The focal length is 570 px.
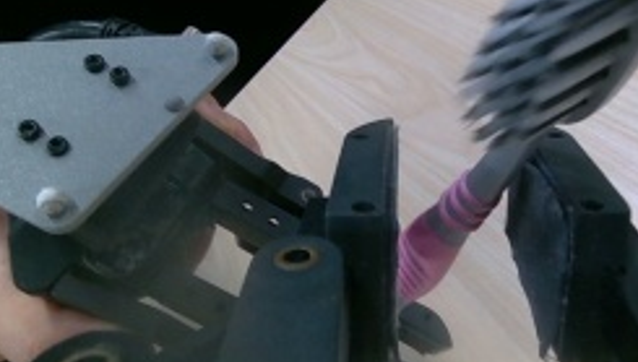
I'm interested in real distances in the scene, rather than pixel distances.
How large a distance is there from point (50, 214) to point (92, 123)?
0.073 ft

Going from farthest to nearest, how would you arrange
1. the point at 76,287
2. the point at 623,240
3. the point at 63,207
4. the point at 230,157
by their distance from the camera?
1. the point at 230,157
2. the point at 76,287
3. the point at 63,207
4. the point at 623,240

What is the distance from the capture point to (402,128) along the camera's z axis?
357mm

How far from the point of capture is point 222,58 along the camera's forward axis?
0.481ft

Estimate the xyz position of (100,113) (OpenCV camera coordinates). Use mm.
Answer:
(-51, -16, 141)

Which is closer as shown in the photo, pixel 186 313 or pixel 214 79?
pixel 214 79

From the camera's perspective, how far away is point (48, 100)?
141 mm

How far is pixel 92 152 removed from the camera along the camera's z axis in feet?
0.456

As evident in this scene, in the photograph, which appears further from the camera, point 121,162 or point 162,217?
point 162,217

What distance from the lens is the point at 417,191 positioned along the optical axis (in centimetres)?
31.7

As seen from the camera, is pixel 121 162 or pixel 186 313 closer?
pixel 121 162

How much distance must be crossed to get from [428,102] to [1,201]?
0.866 feet

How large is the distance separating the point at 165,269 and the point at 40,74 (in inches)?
2.86

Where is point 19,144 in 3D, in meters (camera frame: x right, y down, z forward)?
(-0.066, -0.009, 0.138)

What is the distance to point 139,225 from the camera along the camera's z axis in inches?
7.26

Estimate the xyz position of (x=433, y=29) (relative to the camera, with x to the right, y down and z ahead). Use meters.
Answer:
(0.082, -0.109, 0.393)

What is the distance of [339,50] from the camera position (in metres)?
0.471

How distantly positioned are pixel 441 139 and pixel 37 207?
235mm

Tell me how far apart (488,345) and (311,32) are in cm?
36.9

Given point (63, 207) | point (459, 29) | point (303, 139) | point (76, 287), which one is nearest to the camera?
point (63, 207)

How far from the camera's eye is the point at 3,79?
0.141m

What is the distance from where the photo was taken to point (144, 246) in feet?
0.599

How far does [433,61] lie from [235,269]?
0.193m
